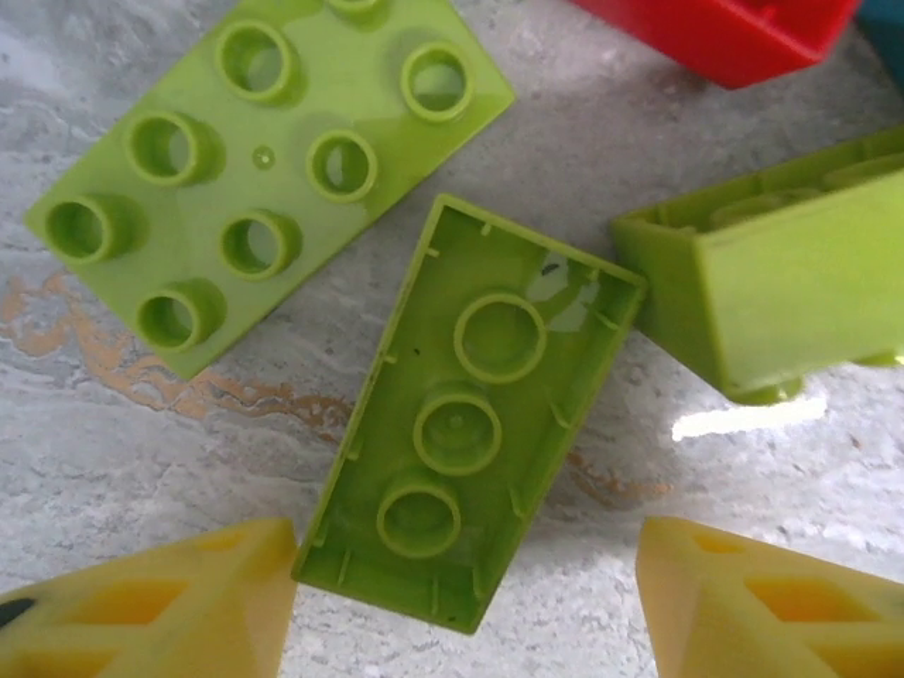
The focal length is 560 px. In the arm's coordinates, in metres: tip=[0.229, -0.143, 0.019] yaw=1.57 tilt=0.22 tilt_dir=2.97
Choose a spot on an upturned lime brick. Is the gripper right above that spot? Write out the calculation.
Upturned lime brick: pixel (466, 424)
Where the gripper would land: (466, 548)
Offset right in the picture ≈ 0.000 m
Offset up in the picture ≈ 0.022 m
Picture right, in the arm's axes = (cos(yaw), sin(yaw)) = (cos(1.57), sin(1.57)) = (0.001, 1.000)
Picture up, in the arm's axes = (-sin(yaw), cos(yaw)) = (-1.000, 0.001)
Move = offset right × picture right + offset up × picture up = 0.000 × (0.001, 1.000) + 0.022 × (-1.000, 0.001) = (-0.022, 0.000) m
Target = tip + move = (0.229, -0.143) + (-0.022, 0.000) = (0.207, -0.143) m
Length of the move = √((-0.022)² + 0.000²) = 0.022 m
Lined up (within 0.02 m)? 0.022 ≥ 0.02, so no
